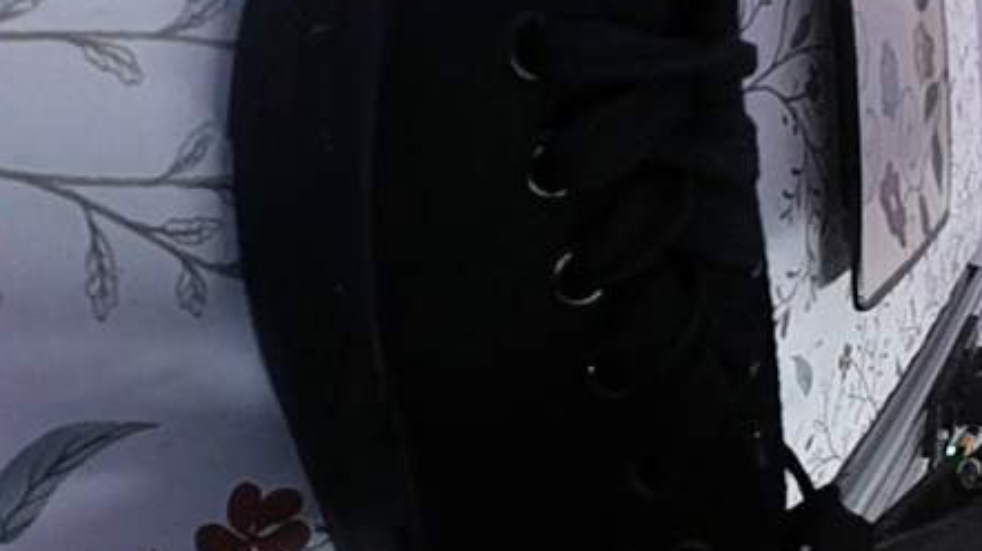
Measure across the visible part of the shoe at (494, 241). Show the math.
Physical size ≈ 8.0 cm
Endpoints: (250, 299), (754, 181)
Size in pixels = √((754 - 250)² + (299 - 181)²) = 518 px
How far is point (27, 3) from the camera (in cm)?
8.0
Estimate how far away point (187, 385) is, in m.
0.100
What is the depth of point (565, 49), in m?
0.097
